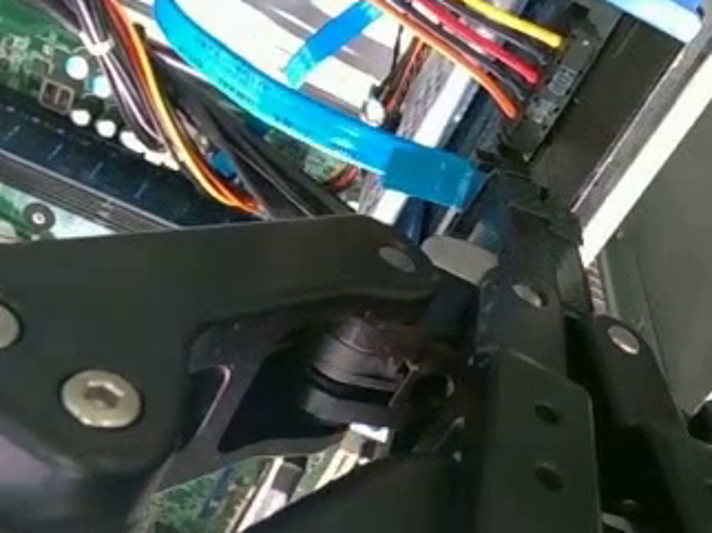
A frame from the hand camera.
camera-to-point <275, 476> distance (m): 0.317
point <648, 507> z distance from camera (m): 0.091
camera depth of point <710, 332> (m): 0.228
farther from camera (point <556, 7> vs point <520, 266>): point <556, 7>
point <642, 469> range from camera (m): 0.095
Euclidean distance point <710, 332> to point <275, 476> (m): 0.163
3D distance between point <642, 469> and point <105, 361> (m): 0.058
